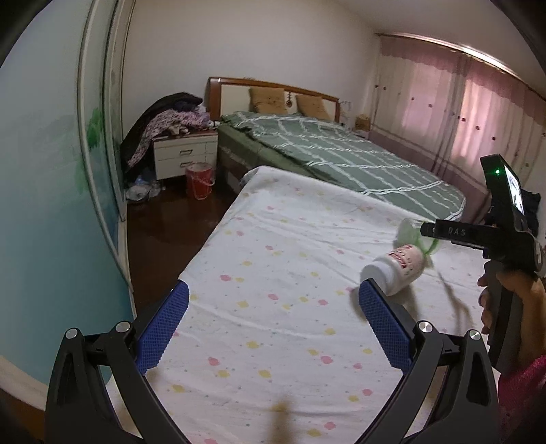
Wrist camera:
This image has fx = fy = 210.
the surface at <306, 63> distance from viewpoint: 2098 millimeters
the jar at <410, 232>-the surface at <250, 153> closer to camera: the jar at <410, 232>
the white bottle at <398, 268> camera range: 186 millimeters
